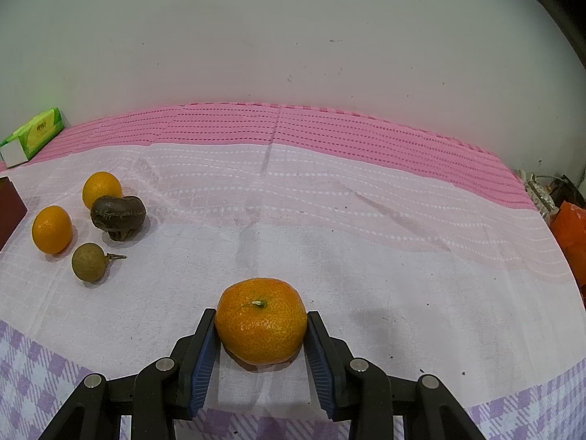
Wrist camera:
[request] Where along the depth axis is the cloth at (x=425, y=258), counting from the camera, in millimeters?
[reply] 154
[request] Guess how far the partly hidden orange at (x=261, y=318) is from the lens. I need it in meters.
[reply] 0.097
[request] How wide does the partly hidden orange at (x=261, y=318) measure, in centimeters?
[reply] 3.9
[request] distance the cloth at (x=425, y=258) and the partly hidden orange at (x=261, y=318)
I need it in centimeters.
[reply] 13.5
